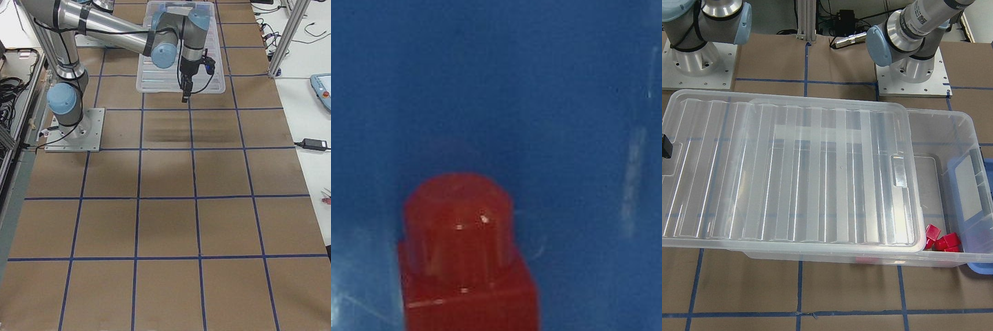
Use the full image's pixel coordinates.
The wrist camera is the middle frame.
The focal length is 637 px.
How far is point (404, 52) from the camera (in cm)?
15.4
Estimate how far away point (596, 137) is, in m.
0.167
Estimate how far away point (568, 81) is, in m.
0.162
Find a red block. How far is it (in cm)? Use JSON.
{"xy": [463, 297], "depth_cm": 14.1}
